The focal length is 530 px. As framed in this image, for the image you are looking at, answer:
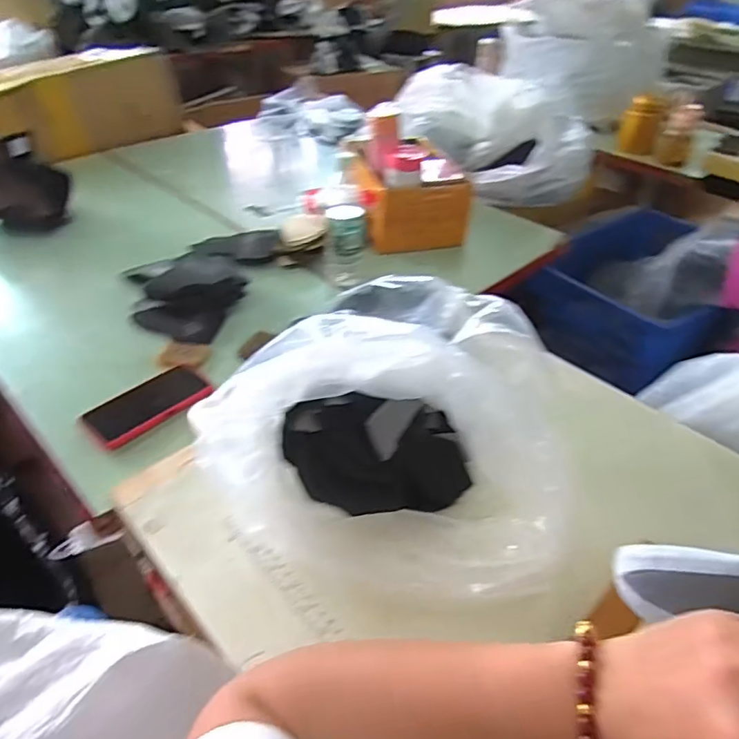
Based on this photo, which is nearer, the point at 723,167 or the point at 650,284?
the point at 650,284

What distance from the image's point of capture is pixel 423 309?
23.17 inches

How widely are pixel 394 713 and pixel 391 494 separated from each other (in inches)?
8.09

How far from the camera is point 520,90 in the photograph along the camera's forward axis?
1272mm

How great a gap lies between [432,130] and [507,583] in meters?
1.312

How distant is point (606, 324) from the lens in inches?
50.02

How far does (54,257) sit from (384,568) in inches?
37.27

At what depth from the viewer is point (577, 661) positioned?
29.0 cm

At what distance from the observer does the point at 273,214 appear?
4.070ft

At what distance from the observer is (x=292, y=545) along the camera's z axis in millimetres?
479

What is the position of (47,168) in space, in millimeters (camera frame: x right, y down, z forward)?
(-679, -425, 1128)

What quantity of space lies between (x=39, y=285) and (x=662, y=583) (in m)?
1.045

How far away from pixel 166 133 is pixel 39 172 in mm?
703

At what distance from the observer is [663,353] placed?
3.958 feet

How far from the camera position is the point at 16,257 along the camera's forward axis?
1047 mm

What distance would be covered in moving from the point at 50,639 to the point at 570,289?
47.39 inches

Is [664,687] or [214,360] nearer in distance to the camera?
[664,687]

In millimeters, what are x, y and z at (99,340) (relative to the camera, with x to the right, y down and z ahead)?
(-434, -46, 860)

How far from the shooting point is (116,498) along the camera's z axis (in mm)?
546

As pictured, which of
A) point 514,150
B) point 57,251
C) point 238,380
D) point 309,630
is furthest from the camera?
point 514,150

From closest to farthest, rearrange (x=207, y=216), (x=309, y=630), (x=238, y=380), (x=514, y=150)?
1. (x=309, y=630)
2. (x=238, y=380)
3. (x=207, y=216)
4. (x=514, y=150)

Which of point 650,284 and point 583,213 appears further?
point 583,213

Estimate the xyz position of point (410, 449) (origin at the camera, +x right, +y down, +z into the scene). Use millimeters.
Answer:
(41, 80, 533)
